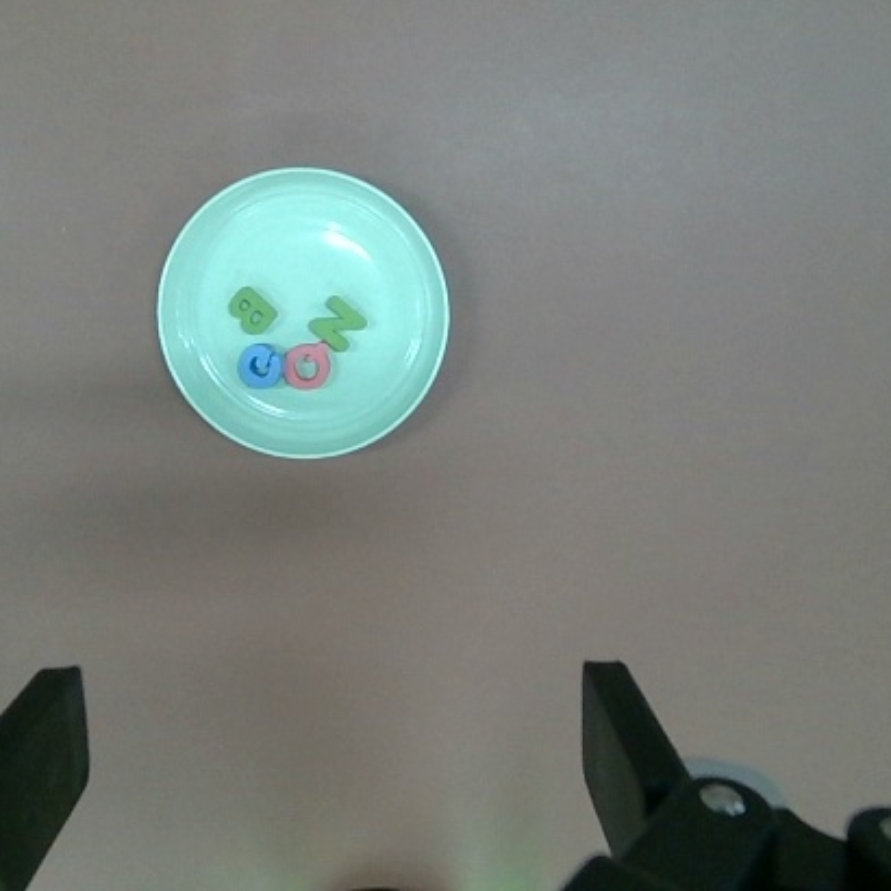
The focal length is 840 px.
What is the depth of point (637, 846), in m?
0.10
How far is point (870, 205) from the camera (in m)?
0.57
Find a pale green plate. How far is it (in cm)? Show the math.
Position in the image: (201, 400)
Endpoints: (157, 314), (450, 314)
Apparent size = 450 − 157 = 293 px
Physical size ≈ 20.0 cm
Distance = focal length × physical size ÷ apparent size = 840 × 20.0 ÷ 293 = 57.3 cm
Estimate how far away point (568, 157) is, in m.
0.57
